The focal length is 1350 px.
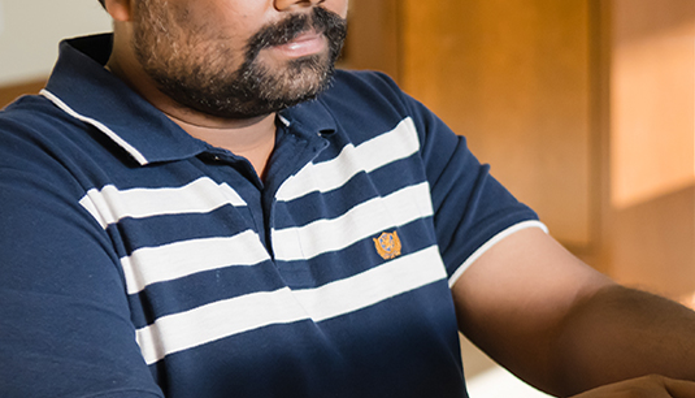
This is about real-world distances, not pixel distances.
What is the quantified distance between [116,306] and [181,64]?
0.27 m

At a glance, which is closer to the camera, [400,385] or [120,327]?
[120,327]

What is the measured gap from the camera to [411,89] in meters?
3.77

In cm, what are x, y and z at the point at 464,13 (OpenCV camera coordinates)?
(31, -50, 361)

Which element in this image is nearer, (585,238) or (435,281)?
(435,281)

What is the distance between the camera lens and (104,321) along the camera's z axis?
1088 mm

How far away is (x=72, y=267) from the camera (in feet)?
3.61

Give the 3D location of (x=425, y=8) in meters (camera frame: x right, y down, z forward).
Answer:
(0.21, -0.52, 3.66)

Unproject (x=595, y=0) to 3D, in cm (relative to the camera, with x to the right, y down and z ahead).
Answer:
(62, -50, 336)

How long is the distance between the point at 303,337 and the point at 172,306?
13 cm

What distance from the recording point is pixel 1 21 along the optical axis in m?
5.99

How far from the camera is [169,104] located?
1.33m

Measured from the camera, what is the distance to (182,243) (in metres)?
1.22

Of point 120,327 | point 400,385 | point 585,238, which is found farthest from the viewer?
point 585,238

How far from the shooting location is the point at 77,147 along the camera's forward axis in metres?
1.20

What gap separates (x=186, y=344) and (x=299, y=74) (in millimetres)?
273

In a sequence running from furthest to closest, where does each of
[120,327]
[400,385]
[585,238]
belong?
1. [585,238]
2. [400,385]
3. [120,327]

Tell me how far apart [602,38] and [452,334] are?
82.4 inches

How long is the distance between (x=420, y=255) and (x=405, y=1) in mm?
2373

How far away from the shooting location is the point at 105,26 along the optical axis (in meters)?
6.06

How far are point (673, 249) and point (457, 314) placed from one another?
2133 mm

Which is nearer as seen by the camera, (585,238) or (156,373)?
(156,373)

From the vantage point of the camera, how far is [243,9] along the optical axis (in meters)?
1.25
